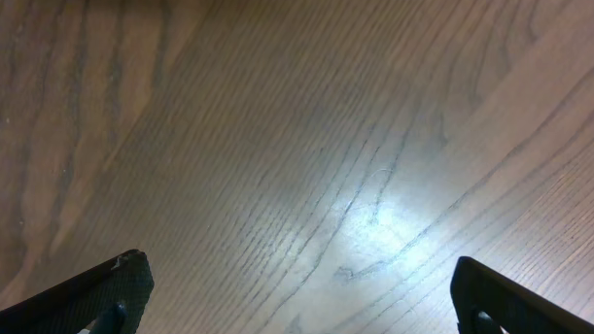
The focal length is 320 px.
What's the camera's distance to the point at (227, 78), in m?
0.193 m
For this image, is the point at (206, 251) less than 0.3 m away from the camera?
Yep
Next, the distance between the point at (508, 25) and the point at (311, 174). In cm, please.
15.9 cm
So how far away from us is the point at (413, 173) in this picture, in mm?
225 mm
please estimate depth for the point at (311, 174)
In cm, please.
21.8 cm
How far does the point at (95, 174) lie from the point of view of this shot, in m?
0.204 m
